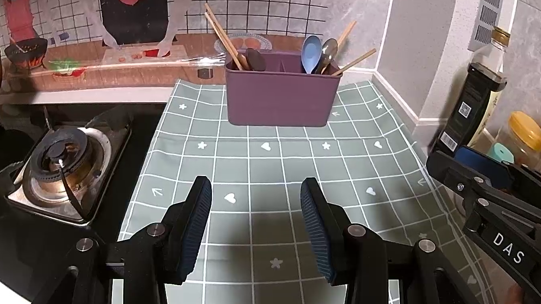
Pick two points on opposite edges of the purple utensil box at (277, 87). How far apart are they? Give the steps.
True size ≈ 18.1 cm
Edges: (226, 87), (336, 89)
Size in the image = √((336 - 226)² + (89 - 87)²) = 110 px
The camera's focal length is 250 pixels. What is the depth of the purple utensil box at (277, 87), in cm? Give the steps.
Distance from the camera = focal length × true size / size in the image = 250 × 18.1 / 110 = 41.1 cm
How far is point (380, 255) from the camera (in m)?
0.06
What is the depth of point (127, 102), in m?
0.46
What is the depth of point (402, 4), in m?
0.40
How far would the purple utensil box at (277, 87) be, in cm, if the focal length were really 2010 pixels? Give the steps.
Distance from the camera = focal length × true size / size in the image = 2010 × 18.1 / 110 = 330.7 cm
